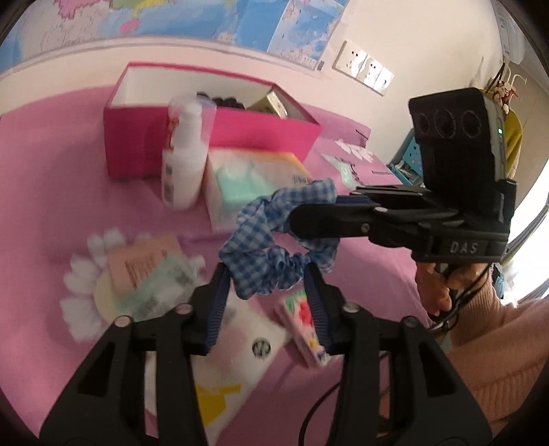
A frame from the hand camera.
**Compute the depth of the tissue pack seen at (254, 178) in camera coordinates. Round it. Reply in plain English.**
Maybe 8 in.

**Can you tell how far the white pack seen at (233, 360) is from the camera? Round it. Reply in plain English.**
5 in, roughly.

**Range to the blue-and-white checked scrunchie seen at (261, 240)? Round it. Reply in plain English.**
It's 4 in away.

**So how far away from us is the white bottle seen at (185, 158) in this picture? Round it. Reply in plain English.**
It's about 7 in away.

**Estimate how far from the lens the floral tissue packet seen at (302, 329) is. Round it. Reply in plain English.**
Estimated at 6 in.

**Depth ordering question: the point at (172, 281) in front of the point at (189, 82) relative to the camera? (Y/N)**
Y

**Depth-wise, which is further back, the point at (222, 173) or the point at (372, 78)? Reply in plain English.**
That's the point at (372, 78).

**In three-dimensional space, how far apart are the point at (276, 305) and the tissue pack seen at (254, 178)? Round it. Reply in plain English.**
It comes to 5 in.

